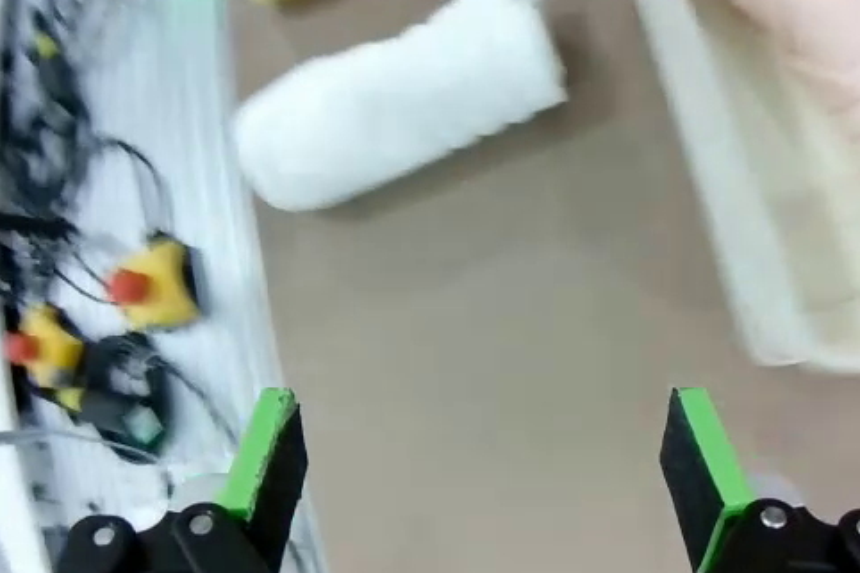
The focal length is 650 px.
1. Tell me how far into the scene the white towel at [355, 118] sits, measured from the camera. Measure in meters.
approximately 0.365 meters
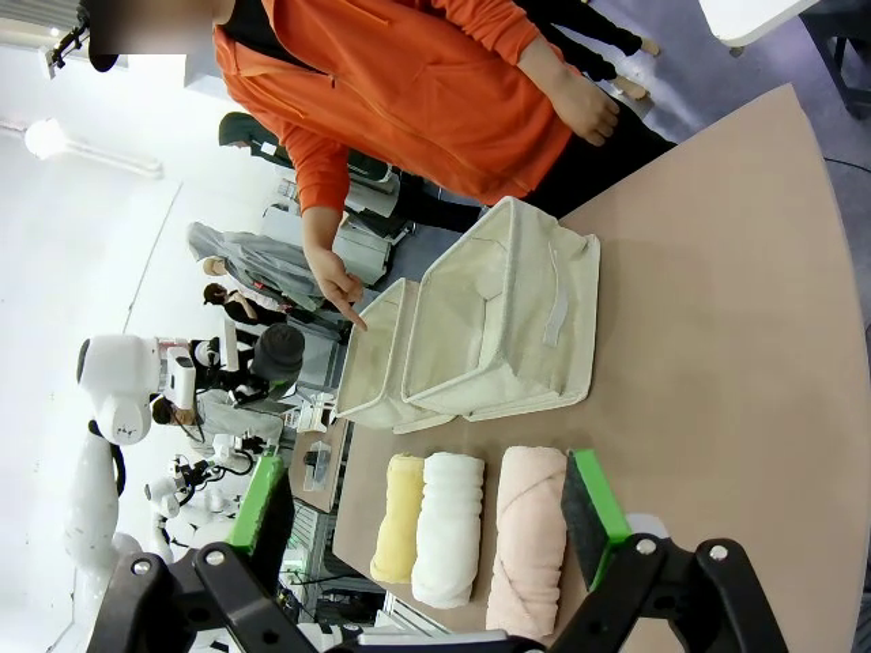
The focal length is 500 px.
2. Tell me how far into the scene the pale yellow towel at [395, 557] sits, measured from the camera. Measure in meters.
approximately 0.724 meters
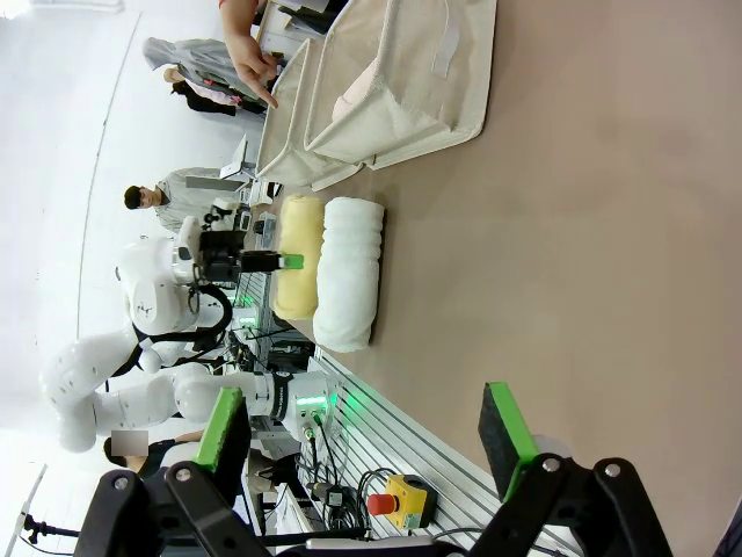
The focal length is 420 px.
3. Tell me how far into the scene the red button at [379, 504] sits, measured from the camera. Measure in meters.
approximately 0.621 meters
